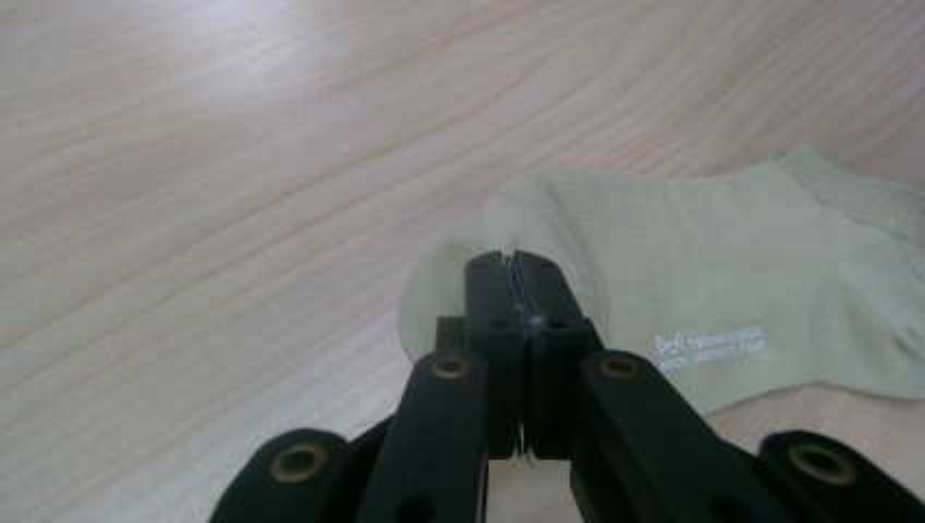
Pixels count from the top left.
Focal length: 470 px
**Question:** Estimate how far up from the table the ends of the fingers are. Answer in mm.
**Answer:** 43 mm

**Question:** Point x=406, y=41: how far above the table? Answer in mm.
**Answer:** 0 mm

